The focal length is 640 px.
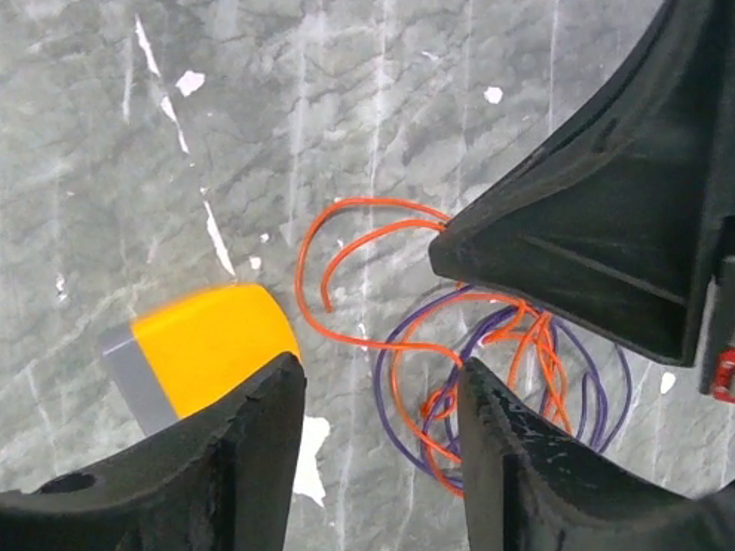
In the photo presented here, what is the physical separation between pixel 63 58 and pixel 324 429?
0.145 m

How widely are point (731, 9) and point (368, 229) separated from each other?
5.78 inches

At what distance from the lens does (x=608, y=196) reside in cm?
14.6

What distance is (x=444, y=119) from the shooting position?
0.240 metres

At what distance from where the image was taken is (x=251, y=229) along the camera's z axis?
21.6 centimetres

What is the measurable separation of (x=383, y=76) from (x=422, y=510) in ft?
0.543

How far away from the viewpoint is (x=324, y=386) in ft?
0.756

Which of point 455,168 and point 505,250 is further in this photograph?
point 455,168

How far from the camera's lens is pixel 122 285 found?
0.203 metres

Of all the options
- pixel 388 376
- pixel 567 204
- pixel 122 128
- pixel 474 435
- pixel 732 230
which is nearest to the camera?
pixel 474 435

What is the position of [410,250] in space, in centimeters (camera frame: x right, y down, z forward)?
(1.6, -0.9, 23.9)

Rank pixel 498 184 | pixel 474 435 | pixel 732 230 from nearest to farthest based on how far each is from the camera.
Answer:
pixel 474 435 → pixel 732 230 → pixel 498 184

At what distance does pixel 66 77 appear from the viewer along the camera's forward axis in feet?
0.632

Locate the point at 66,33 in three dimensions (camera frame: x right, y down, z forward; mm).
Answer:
(-87, -70, 192)

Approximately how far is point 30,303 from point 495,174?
16.7 centimetres

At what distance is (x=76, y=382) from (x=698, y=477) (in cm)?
28.6

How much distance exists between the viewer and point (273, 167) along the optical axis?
217 millimetres

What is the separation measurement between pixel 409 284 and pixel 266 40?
0.319ft

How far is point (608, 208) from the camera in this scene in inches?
5.85

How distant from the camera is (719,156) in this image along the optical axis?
11.2cm

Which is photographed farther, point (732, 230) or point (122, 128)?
point (122, 128)

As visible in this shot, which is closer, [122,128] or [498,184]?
[498,184]

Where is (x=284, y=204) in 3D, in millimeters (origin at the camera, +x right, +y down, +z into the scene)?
(-28, -24, 220)
